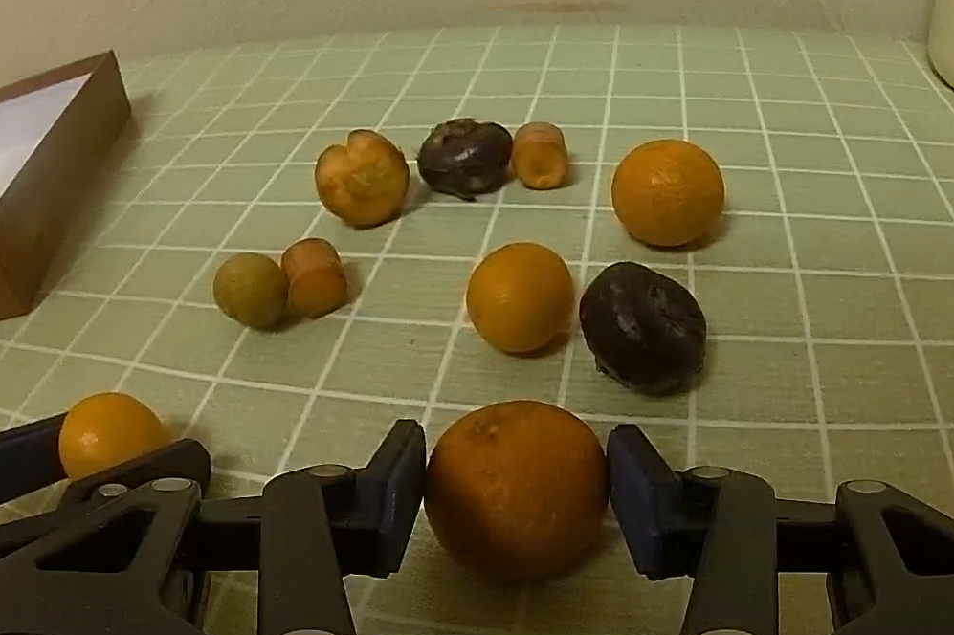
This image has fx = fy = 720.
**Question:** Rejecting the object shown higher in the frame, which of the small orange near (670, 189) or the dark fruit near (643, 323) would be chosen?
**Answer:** the dark fruit

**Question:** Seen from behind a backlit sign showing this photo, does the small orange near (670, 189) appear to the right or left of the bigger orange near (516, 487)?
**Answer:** left

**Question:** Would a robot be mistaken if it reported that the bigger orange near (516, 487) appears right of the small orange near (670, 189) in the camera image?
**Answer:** yes

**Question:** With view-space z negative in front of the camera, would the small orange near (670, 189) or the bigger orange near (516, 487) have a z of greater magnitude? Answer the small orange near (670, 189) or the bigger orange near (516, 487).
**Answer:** the small orange

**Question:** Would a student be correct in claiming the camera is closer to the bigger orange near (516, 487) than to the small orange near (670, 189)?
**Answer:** yes

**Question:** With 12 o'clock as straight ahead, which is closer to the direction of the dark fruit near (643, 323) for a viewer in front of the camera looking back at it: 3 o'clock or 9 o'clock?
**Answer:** 9 o'clock

